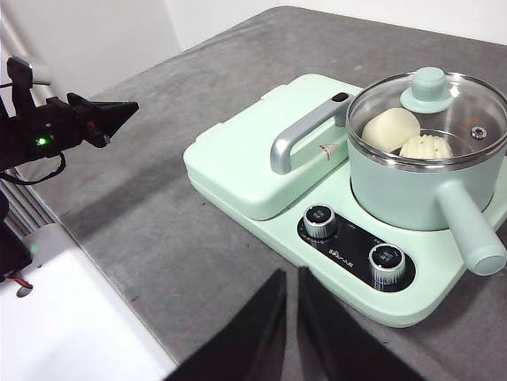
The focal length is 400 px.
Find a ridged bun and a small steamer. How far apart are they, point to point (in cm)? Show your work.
Ridged bun: pixel (425, 145), depth ≈ 40.3 cm
Small steamer: pixel (415, 182), depth ≈ 36.1 cm
Offset across the image ≈ 4.4 cm
Depth offset = 40.3 - 36.1 = 4.2 cm
Total distance = √(offset across the image² + depth offset²) = √(4.4² + 4.2²) = 6.1 cm
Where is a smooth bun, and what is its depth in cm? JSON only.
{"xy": [391, 128], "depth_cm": 42.8}
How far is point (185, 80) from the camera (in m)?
0.868
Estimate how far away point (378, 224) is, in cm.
41.9
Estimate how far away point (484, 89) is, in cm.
40.1
